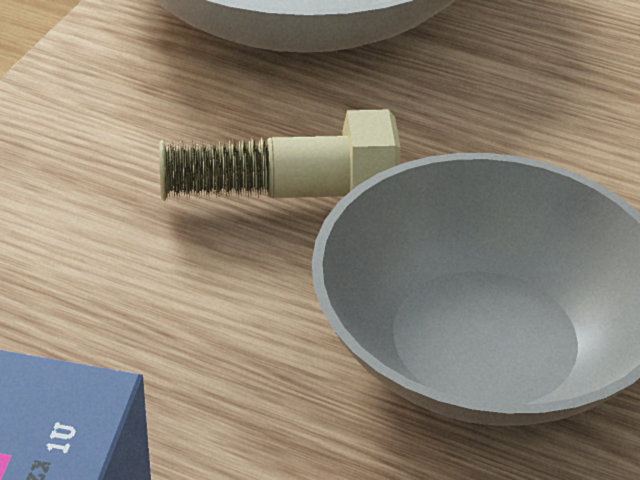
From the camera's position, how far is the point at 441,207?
1.444ft

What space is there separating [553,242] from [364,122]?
70 millimetres

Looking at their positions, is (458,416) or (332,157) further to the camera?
(332,157)

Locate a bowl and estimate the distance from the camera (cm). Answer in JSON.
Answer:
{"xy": [485, 286], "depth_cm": 43.5}

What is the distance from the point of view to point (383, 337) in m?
0.41

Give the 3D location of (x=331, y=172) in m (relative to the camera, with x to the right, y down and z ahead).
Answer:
(0.004, -0.021, 0.447)

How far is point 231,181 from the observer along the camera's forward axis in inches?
17.61

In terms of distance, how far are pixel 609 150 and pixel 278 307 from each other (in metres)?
0.14

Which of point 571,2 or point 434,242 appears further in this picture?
point 571,2

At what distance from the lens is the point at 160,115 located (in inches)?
19.59

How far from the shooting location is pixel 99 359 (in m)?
0.41

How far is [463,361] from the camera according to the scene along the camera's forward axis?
1.354 ft

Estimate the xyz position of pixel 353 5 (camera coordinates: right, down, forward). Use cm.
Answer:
(1.3, -9.0, 54.4)

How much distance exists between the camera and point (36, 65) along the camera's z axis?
0.52 metres

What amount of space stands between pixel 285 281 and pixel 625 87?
0.16 meters

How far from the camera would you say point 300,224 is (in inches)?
18.07

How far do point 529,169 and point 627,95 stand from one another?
0.316 feet
